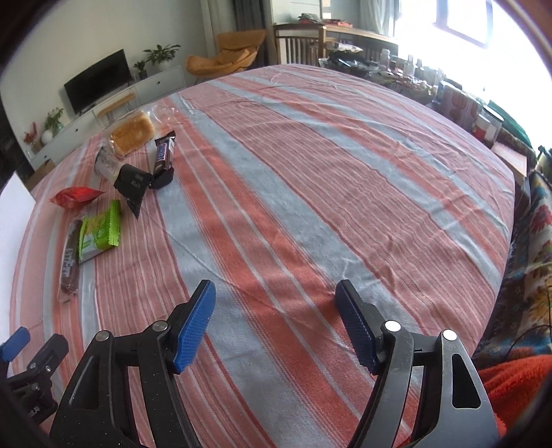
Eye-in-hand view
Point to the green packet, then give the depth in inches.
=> column 99, row 233, 6 inches
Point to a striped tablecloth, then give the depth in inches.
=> column 310, row 172, 7 inches
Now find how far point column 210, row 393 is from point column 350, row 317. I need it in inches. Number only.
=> 3
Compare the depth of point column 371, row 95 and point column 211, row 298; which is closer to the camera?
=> point column 211, row 298
